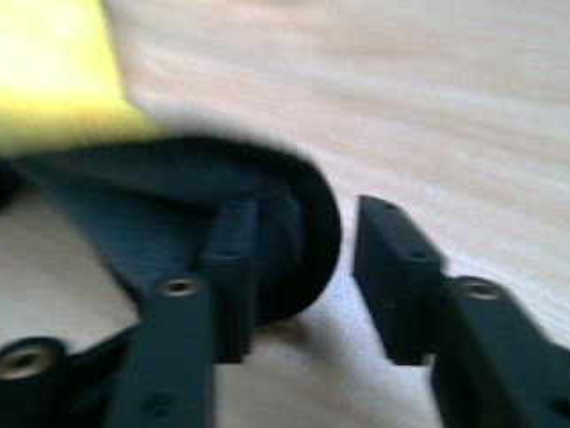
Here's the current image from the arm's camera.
[request] How far off is the surface at [232, 225] from whoever took this picture? Tell me briefly.
[reply] 86 millimetres, roughly.
[request] What depth does the camera see the surface at [513, 289] at? Answer in a sentence.
[reply] I'd estimate 130 millimetres.
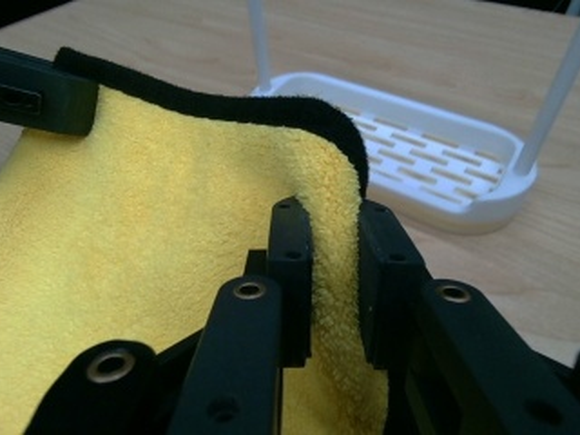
[request] How far off is the surface at [46, 276] from whoever took this picture? Tell me briefly.
[reply] 127 millimetres, roughly.
[request] What depth does the camera see the surface at [17, 359] at? Answer in a sentence.
[reply] I'd estimate 110 millimetres.
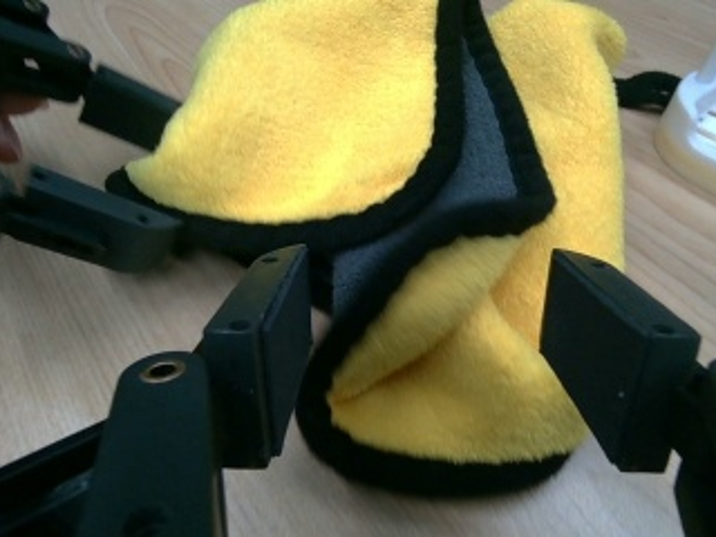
[request] How far off is the surface at [535, 468] from whoever took this picture? Tell me briefly.
[reply] 124 millimetres, roughly.
[request] What depth does the camera see the surface at [347, 381] at? Answer in a sentence.
[reply] I'd estimate 124 millimetres.
